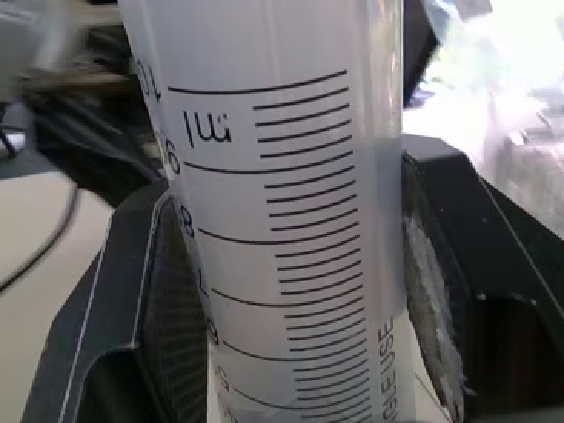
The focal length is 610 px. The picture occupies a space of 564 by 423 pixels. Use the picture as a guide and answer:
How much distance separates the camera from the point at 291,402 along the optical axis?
93 millimetres

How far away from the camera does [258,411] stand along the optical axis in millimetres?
95

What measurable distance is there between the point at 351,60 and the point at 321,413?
5.3 centimetres

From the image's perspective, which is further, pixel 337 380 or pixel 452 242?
pixel 337 380

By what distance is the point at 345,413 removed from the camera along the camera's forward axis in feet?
0.31

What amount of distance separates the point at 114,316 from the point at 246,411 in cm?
3.9

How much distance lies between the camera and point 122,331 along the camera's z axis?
0.06 meters

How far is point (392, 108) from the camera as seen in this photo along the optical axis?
0.08 meters

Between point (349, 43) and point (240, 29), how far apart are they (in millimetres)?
13

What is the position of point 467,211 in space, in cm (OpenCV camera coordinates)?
(2.1, 0.0, 7.1)

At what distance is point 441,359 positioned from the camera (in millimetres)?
74

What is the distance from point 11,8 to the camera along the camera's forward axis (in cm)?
25.4

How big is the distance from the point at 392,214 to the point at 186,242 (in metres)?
0.03

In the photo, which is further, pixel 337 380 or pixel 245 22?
pixel 337 380

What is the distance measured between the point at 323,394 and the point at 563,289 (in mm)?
39

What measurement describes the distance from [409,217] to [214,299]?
0.03m

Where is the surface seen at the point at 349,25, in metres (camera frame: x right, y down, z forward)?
(0.008, -0.021, 0.068)

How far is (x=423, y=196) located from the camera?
7.5cm

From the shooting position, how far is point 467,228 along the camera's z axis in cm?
6.9

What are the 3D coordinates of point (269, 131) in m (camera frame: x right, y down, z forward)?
(-0.001, -0.009, 0.070)
